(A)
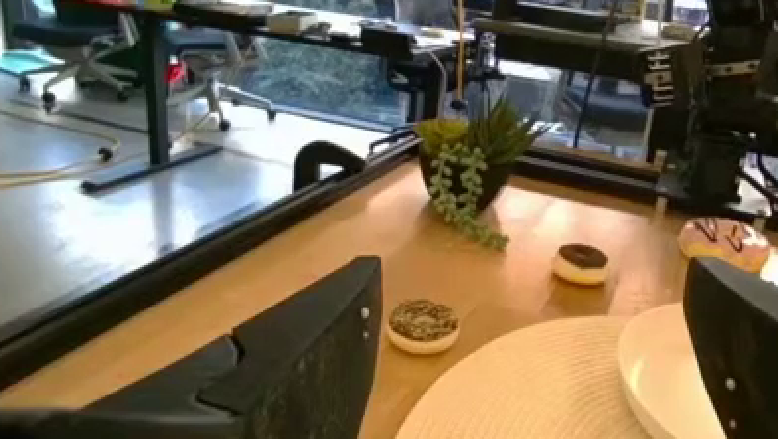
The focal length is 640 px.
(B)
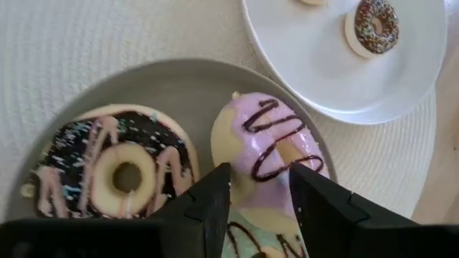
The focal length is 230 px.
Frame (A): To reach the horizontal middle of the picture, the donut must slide left.
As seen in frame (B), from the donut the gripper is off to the left.
